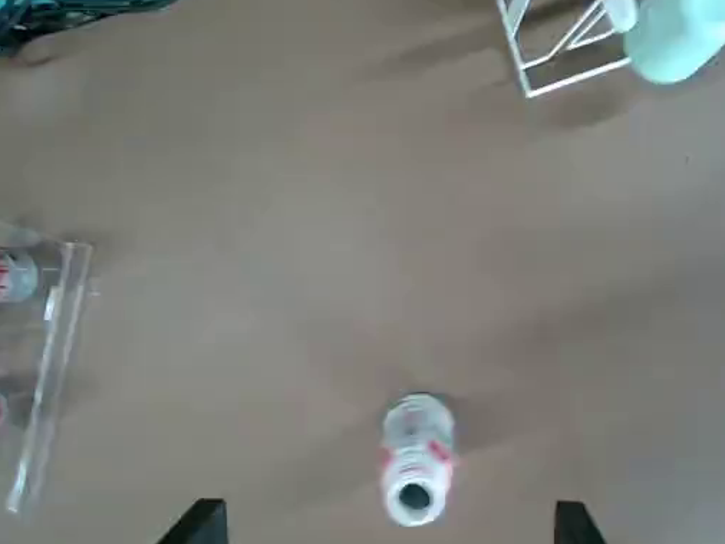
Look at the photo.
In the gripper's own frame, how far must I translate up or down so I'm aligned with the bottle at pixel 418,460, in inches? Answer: down 3.4
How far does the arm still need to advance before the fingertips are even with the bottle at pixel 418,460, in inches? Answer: 10.4
